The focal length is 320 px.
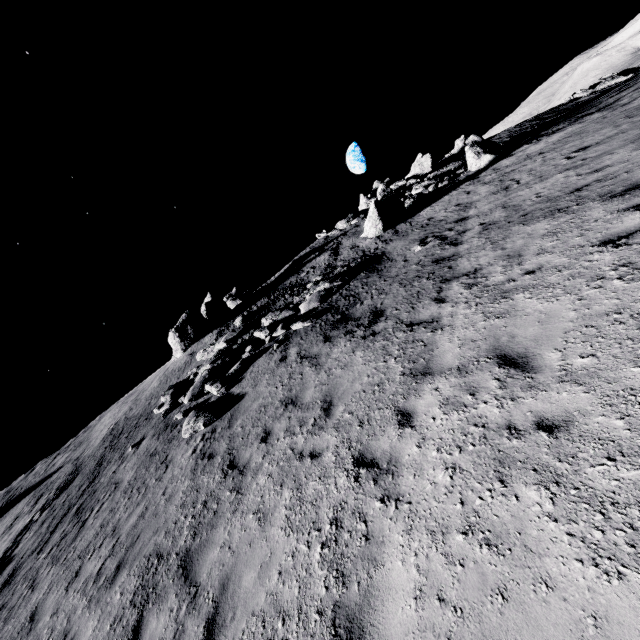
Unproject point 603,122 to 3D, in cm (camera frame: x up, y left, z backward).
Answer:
(827, -1187, -1340)

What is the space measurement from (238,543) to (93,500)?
29.7ft

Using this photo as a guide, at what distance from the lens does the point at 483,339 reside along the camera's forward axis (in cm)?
586

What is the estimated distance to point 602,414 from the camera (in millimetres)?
3328

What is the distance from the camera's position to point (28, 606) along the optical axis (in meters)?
8.15

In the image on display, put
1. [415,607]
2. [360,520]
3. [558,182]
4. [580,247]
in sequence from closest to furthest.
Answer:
[415,607] → [360,520] → [580,247] → [558,182]

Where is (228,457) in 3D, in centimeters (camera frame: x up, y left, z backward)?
(-363, 241, -844)

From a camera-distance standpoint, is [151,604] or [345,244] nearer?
[151,604]

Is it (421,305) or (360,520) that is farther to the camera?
(421,305)

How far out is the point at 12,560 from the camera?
11.1 m

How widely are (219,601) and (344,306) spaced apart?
32.7ft

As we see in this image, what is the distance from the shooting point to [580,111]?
69.9ft

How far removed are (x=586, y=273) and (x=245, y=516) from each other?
7.52 m

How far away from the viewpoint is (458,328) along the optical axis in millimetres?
6809

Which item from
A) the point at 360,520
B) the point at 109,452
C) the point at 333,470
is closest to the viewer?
the point at 360,520

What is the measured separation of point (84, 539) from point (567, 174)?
18.5 metres

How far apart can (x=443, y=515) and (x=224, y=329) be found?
18849 mm

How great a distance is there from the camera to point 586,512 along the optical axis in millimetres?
2771

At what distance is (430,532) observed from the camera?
11.9 ft

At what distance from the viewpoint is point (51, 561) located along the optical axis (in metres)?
9.43

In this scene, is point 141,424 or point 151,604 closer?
point 151,604

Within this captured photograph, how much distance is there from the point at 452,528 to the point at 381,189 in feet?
136

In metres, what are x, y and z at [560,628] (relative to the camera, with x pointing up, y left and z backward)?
(-2.25, -1.75, -2.33)
